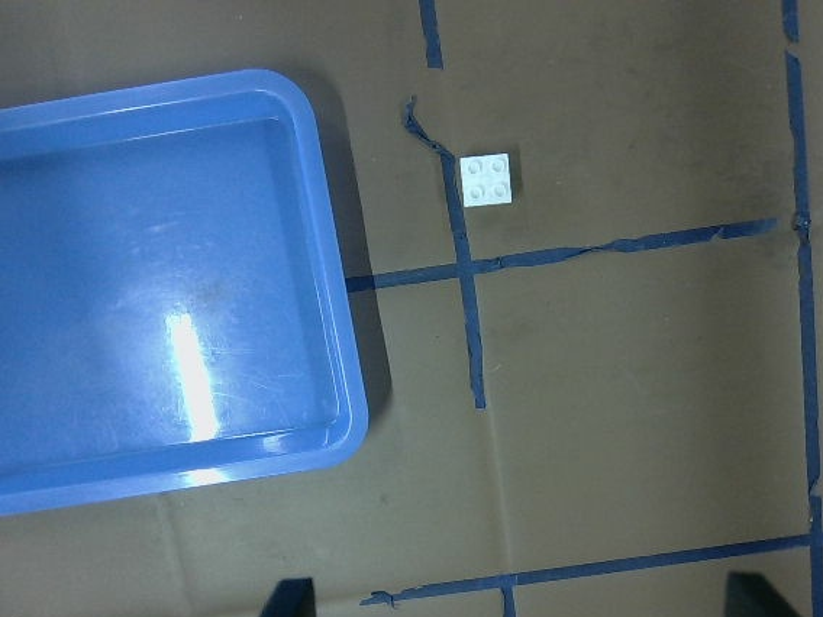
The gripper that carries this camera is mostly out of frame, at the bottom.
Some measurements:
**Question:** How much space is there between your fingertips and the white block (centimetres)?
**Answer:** ~33 centimetres

